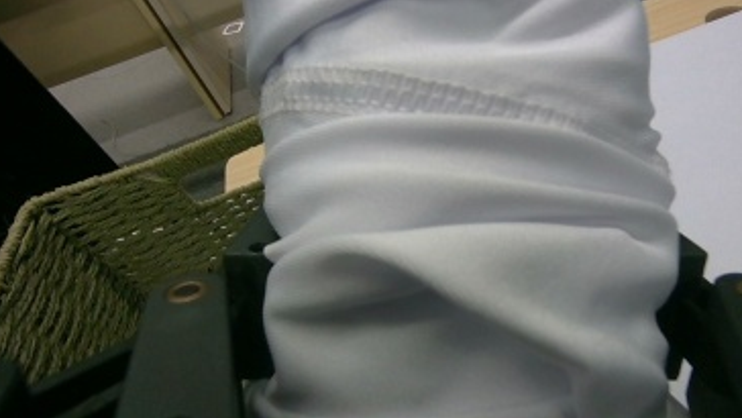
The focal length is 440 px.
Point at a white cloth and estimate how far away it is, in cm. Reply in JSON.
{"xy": [463, 194], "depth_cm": 6.2}
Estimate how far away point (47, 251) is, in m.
0.268
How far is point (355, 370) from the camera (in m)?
0.065
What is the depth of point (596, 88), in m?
0.066
